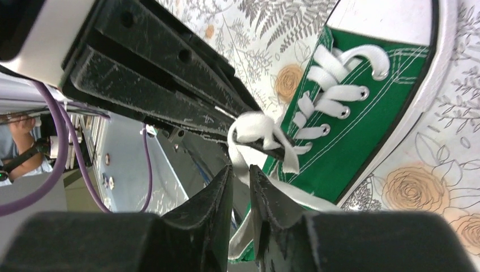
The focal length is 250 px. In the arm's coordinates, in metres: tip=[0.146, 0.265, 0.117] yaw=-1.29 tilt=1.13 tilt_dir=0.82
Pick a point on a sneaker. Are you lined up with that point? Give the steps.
Sneaker: at (369, 86)
Spot straight below the gripper: (304, 162)
Gap right in the image: about 0.048 m
Gap up in the image: about 0.054 m
Image right, in the arm's axes = (cos(yaw), sin(yaw)) = (cos(-1.29), sin(-1.29)) = (0.277, -0.961)
Image up, in the arm's axes = (-sin(yaw), cos(yaw)) = (0.961, 0.277)
Move = gap right * image right + gap up * image up = 0.048 * (0.277, -0.961) + 0.054 * (0.961, 0.277) = (0.065, -0.031) m
Goal = tip + move = (0.146, 0.265) + (0.065, -0.031) = (0.211, 0.234) m
Distance to move = sqrt(0.065^2 + (-0.031)^2) = 0.072 m
Lined up (within 0.02 m)? 0.072 >= 0.02, so no
